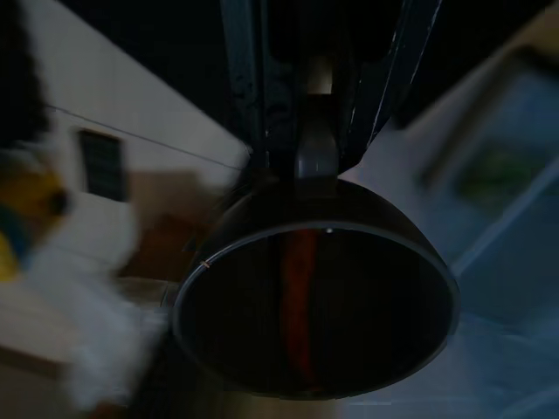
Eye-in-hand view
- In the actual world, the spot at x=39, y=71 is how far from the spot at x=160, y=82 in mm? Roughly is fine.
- 309 millimetres
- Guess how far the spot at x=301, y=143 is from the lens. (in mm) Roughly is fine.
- 74 millimetres
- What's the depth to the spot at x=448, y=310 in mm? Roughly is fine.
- 88 millimetres
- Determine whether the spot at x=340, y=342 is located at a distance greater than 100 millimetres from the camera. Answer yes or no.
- Yes
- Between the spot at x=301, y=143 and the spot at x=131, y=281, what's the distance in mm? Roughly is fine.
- 824 millimetres
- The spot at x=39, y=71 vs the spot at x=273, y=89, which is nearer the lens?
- The spot at x=273, y=89
